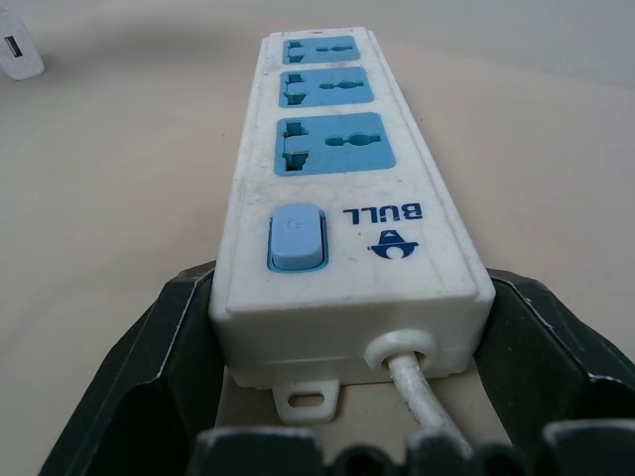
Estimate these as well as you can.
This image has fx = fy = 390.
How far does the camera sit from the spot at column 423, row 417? 7.5 cm
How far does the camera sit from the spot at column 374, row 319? 7.5 cm
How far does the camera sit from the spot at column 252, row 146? 11.5 cm
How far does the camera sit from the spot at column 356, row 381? 9.1 cm
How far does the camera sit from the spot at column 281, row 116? 12.7 cm
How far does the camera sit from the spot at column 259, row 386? 8.9 cm
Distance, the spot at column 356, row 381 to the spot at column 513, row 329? 3.7 cm
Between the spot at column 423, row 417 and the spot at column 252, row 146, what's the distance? 8.3 cm
